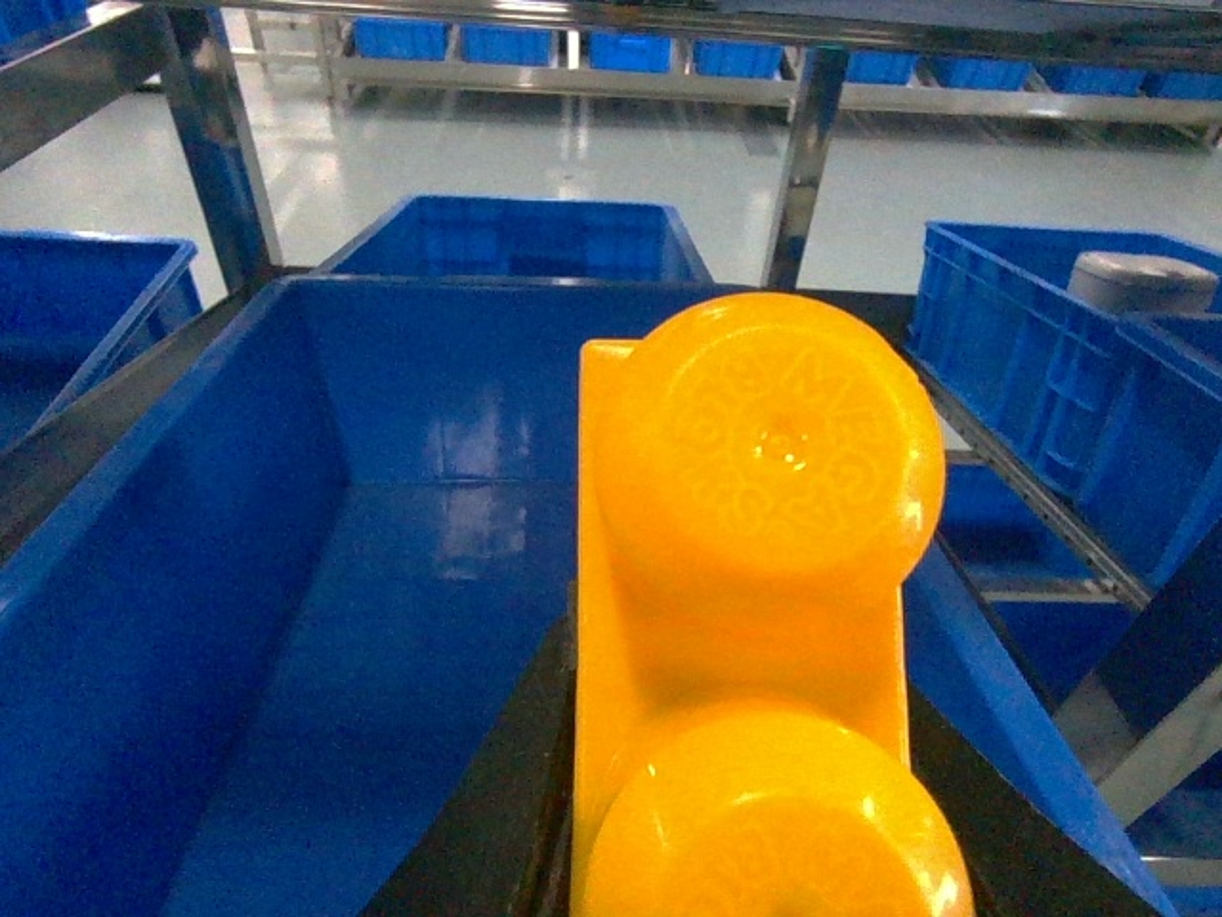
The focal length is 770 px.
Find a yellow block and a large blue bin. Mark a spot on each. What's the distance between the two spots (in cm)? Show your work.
Yellow block: at (766, 472), depth: about 6.1 cm
Large blue bin: at (1033, 358), depth: about 72.2 cm
Offset across the image: about 38.7 cm
Depth offset = 72.2 - 6.1 = 66.1 cm
Straight-line distance = sqrt(offset across the image^2 + depth offset^2) = sqrt(38.7^2 + 66.1^2) = 76.6 cm
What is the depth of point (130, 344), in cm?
91.0
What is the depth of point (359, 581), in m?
0.528
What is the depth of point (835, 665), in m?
0.069
